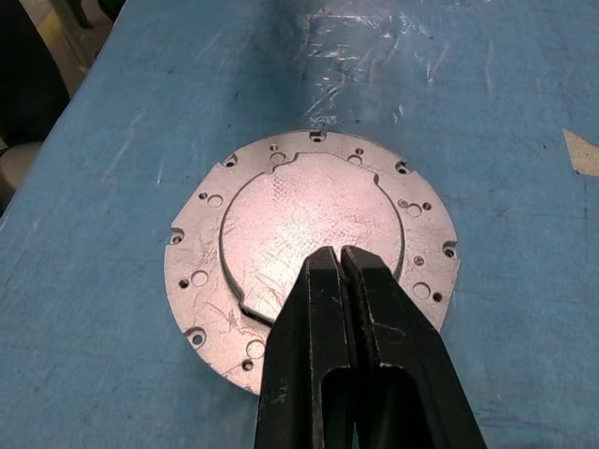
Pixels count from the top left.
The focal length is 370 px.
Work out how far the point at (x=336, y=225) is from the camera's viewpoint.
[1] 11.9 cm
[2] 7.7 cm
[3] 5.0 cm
1
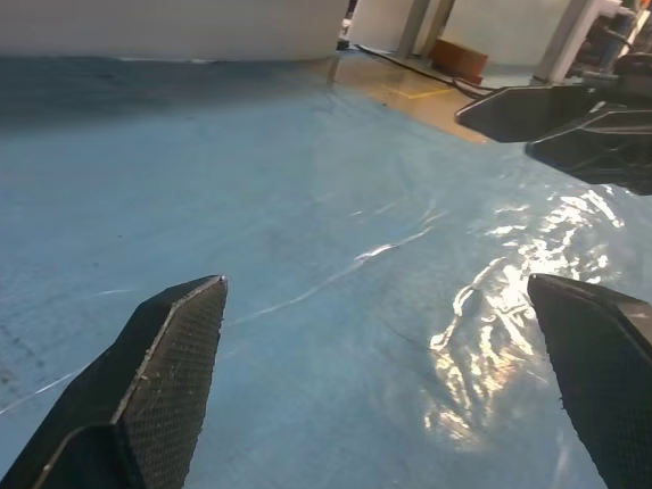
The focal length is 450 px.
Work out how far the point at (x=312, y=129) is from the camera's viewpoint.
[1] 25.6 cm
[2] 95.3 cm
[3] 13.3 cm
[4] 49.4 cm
4
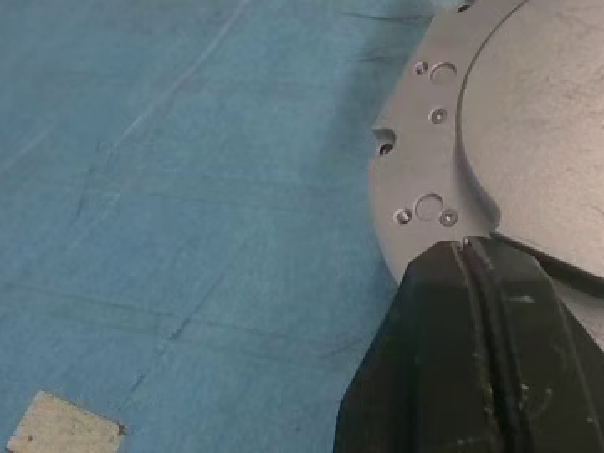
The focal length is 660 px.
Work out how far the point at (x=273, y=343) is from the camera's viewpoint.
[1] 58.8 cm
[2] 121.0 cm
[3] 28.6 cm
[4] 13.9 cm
4
